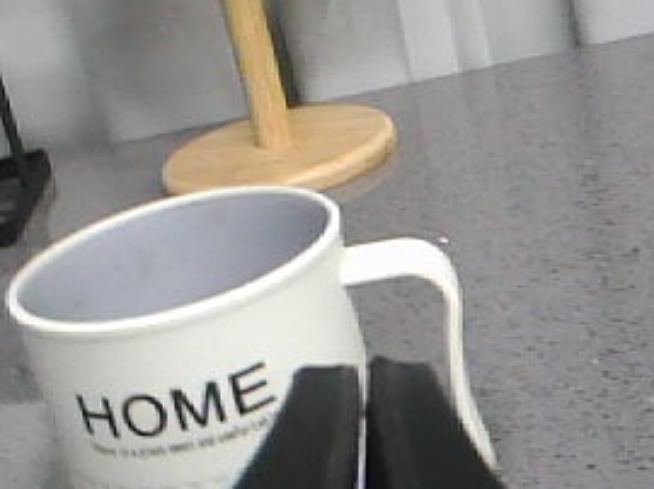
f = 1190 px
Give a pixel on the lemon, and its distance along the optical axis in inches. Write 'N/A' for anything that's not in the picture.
N/A

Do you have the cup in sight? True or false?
True.

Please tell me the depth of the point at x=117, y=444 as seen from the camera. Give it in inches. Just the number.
10.8

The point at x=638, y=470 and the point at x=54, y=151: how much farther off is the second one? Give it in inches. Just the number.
17.6

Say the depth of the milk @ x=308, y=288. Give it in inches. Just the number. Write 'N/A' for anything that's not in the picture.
N/A

